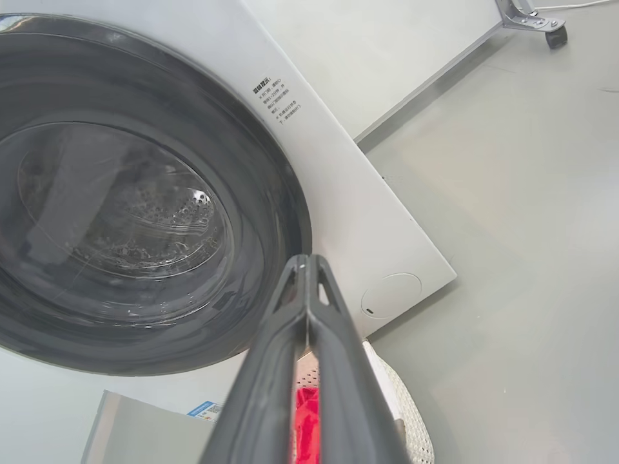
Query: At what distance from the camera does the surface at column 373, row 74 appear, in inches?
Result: About 36.9 inches.
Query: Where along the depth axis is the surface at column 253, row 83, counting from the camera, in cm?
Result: Looks like 34.8 centimetres.
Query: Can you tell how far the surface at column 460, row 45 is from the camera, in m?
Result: Roughly 0.920 metres.
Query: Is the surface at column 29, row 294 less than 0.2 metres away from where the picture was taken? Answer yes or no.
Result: No.
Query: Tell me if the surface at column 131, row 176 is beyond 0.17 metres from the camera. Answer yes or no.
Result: Yes.
